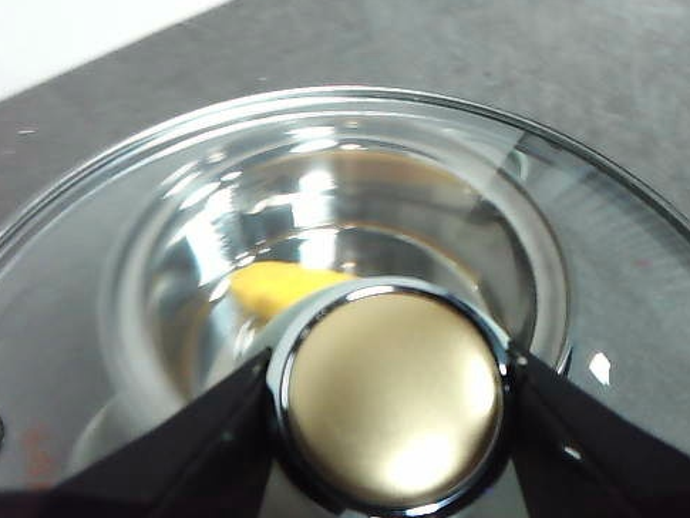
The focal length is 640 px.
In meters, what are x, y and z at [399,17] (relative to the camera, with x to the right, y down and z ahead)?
(0.061, -0.275, 0.724)

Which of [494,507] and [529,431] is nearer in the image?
[529,431]

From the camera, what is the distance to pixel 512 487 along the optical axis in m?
0.17

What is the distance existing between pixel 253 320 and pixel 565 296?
0.16 meters

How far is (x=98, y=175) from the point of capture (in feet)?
0.87

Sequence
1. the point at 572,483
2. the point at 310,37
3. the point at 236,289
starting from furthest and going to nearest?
the point at 310,37, the point at 236,289, the point at 572,483

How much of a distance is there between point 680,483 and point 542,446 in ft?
0.08

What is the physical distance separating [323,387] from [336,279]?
0.624ft

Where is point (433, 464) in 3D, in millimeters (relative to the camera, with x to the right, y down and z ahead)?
(14, 33, 104)

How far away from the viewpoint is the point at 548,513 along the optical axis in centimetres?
10.1

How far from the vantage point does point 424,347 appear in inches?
4.50

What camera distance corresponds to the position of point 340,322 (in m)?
0.12

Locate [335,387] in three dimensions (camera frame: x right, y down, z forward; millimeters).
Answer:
(-2, 22, 111)

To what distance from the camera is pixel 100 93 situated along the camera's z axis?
0.64 metres

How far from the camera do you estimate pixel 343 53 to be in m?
0.68

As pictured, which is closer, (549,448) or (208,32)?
(549,448)

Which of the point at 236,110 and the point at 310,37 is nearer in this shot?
the point at 236,110

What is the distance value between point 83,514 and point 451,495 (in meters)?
0.06

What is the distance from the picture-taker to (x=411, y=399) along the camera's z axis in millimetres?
110

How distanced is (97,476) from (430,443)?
0.05m

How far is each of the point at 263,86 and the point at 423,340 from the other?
0.57 m

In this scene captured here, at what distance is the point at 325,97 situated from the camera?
0.29 meters

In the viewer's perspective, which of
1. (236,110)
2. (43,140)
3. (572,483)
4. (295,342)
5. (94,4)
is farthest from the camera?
(94,4)
